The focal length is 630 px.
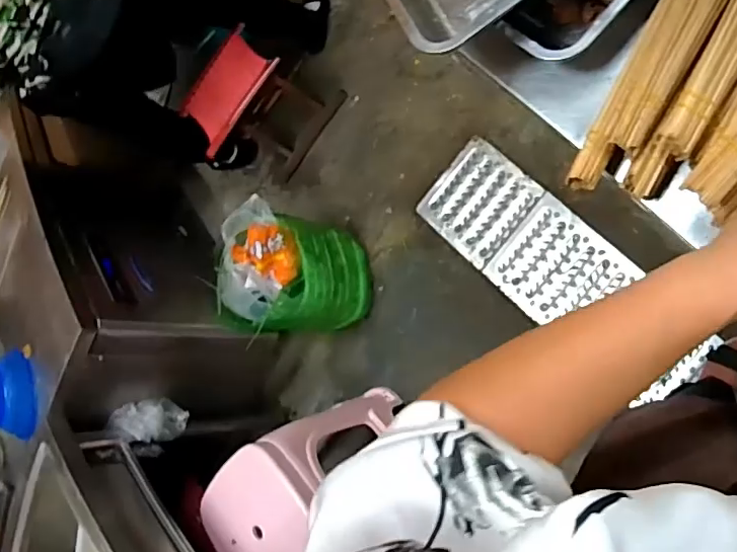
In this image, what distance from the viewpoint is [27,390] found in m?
1.128

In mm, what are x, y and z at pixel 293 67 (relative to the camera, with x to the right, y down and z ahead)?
(-259, -619, 1843)

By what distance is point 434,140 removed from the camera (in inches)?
63.23

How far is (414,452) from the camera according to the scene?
0.945 feet

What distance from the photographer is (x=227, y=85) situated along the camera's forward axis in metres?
1.607

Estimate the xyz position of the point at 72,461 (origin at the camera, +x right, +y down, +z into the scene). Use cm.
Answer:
(-60.3, 34.1, 108.5)

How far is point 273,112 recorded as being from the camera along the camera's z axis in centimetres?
189.2

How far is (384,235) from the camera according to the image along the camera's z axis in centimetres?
162.9

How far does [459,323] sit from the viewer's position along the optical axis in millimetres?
1557

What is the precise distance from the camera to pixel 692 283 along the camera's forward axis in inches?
12.80

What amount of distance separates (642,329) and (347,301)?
3.932 ft

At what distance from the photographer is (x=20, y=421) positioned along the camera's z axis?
1.134m

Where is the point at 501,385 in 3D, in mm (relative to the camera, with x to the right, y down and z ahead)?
(75, 63, 350)
